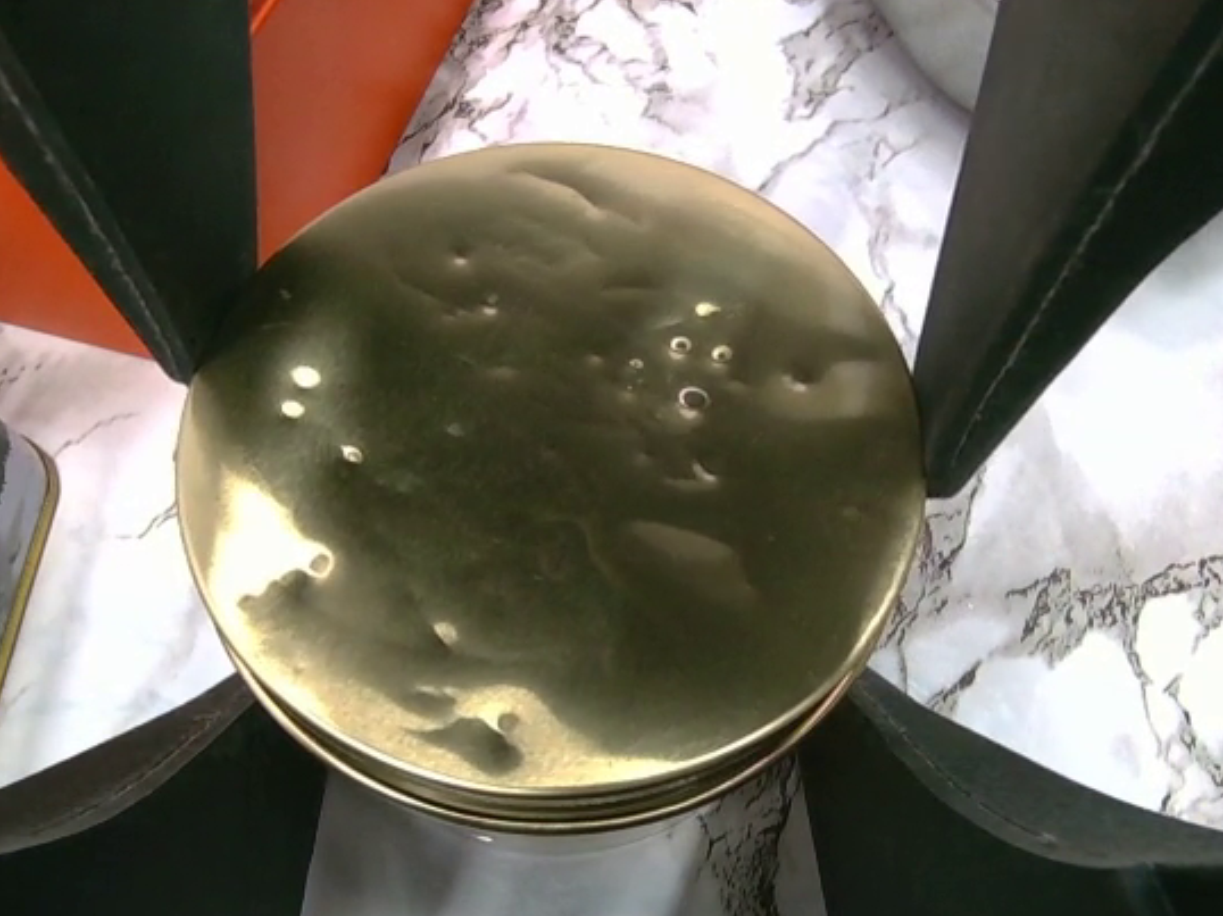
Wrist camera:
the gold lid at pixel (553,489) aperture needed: 0.079 m
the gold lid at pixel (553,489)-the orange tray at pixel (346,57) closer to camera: the gold lid
